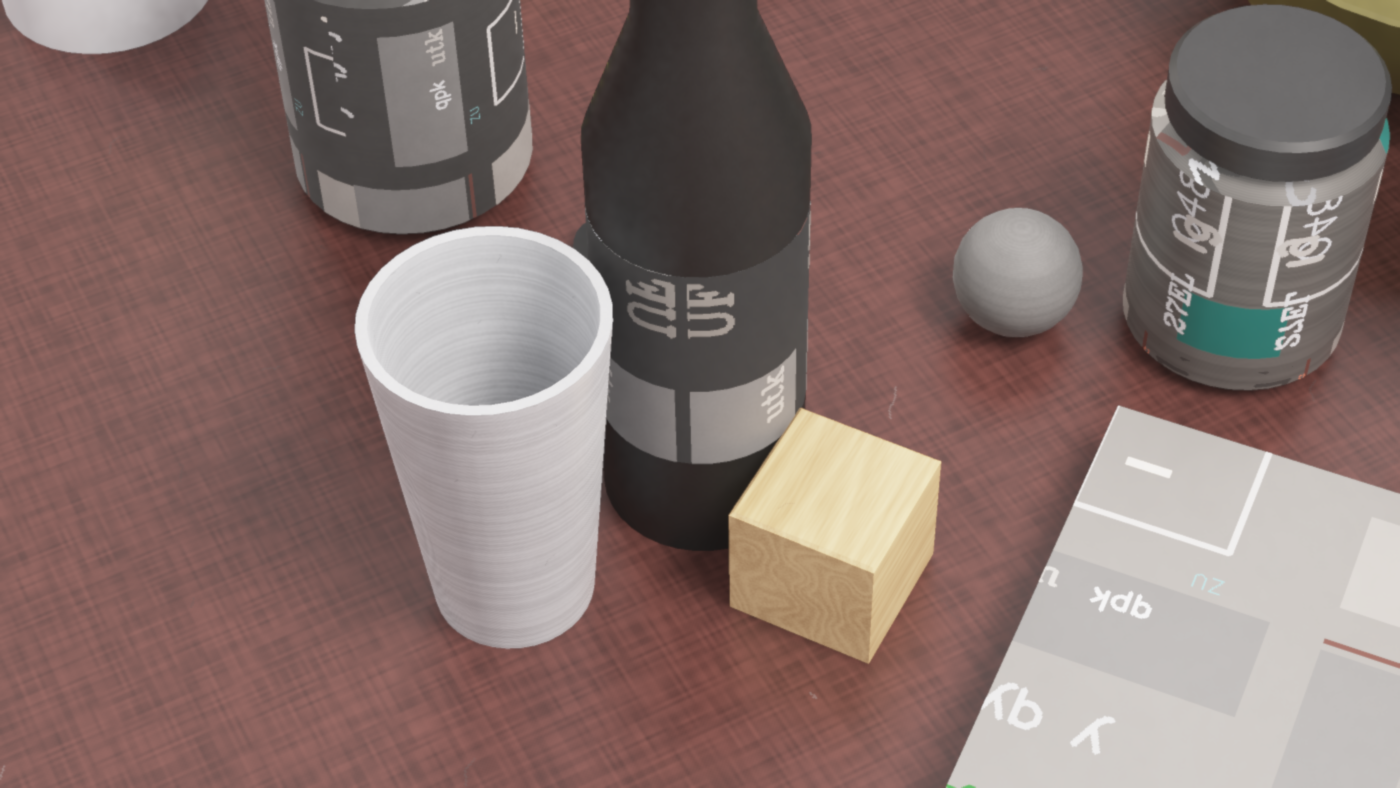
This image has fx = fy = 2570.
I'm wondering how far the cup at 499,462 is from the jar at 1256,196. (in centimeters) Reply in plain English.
They're about 23.0cm apart.
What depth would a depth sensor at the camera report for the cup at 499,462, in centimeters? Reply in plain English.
65.2cm, roughly.
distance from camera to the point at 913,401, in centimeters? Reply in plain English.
The depth is 78.5cm.
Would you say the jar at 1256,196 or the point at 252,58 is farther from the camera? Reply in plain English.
The point at 252,58 is further.
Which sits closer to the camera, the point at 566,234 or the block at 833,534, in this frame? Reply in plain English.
I'd say the block at 833,534.
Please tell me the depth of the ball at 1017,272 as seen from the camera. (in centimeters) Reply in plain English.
The depth is 77.3cm.
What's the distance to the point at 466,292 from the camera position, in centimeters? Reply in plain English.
Approximately 68.9cm.
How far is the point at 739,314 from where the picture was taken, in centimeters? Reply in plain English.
Approximately 67.5cm.
